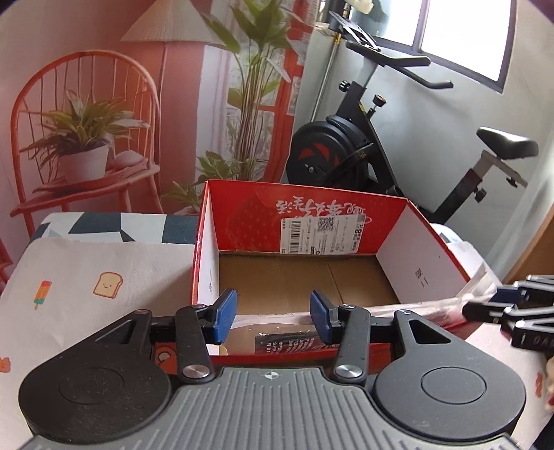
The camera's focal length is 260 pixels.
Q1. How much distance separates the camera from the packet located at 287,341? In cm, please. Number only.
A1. 14.8

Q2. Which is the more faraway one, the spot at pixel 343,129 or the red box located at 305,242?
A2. spot at pixel 343,129

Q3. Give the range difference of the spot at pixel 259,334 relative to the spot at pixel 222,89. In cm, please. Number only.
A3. -50.7

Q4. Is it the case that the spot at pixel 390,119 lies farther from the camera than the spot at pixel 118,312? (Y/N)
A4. Y.

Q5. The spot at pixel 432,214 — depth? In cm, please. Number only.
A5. 84.8

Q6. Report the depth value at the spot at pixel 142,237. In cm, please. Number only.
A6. 40.0

